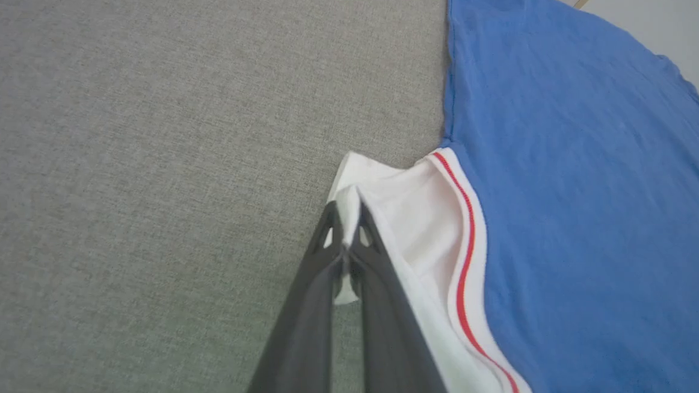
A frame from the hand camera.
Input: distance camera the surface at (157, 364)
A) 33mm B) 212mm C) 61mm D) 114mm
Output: D
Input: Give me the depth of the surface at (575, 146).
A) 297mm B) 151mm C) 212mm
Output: C
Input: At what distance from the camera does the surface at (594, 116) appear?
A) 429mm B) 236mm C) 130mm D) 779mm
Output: B
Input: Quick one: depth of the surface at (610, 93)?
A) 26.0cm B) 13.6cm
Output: A
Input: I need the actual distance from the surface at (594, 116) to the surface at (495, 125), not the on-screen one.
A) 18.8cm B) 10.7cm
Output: B
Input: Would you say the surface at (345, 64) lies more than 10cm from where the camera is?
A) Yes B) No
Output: A
